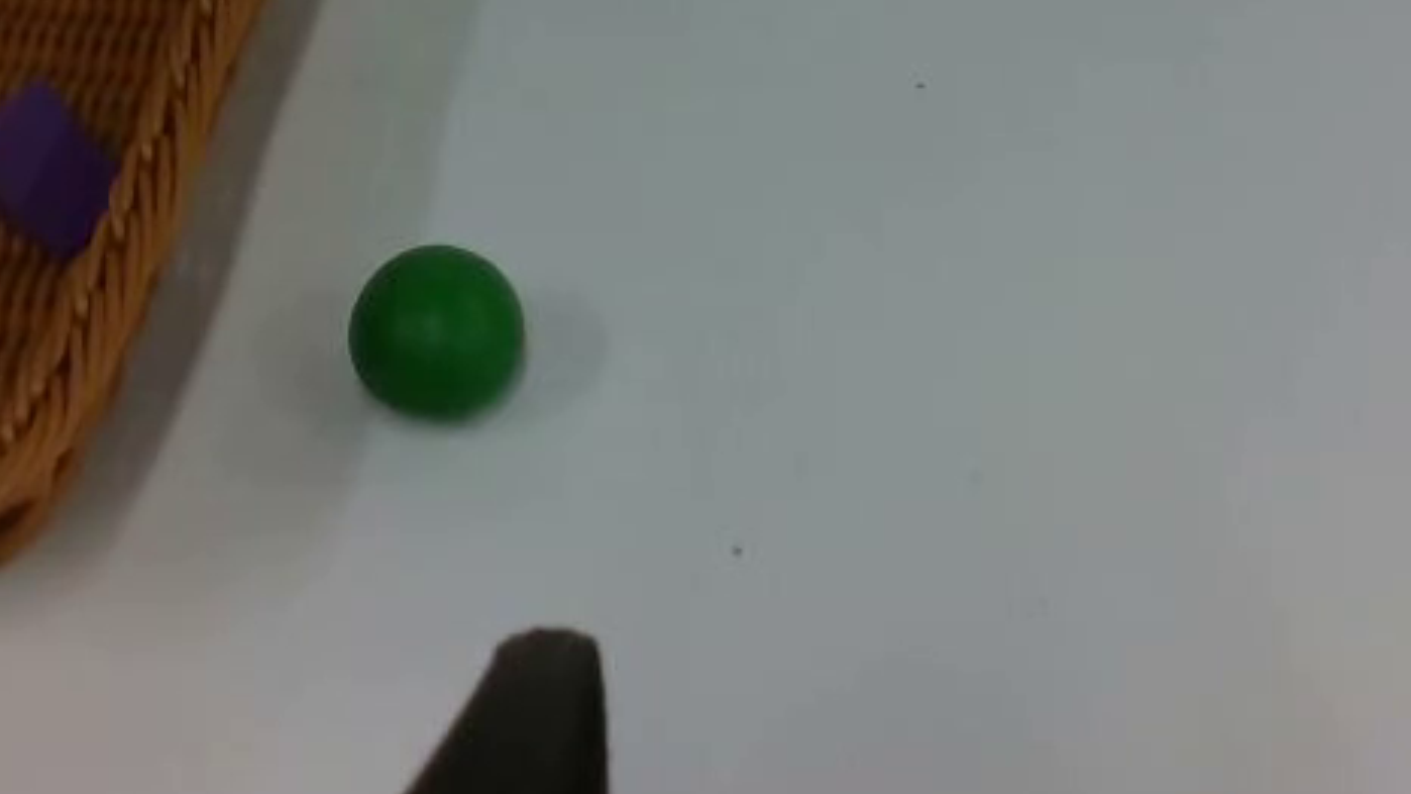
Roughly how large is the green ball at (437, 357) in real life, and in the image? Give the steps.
True span ≈ 4.3 cm
Edge pixels: (437, 246), (437, 422)
Span in the image = 422 − 246 = 176 px
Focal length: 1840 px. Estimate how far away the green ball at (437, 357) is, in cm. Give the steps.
Depth = focal length × true span / span in the image = 1840 × 4.3 / 176 = 45.0 cm
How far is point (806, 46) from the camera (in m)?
0.56
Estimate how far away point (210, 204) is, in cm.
52.0
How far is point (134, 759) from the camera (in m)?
0.41
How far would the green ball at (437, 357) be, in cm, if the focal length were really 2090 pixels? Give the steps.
Depth = focal length × true span / span in the image = 2090 × 4.3 / 176 = 51.1 cm
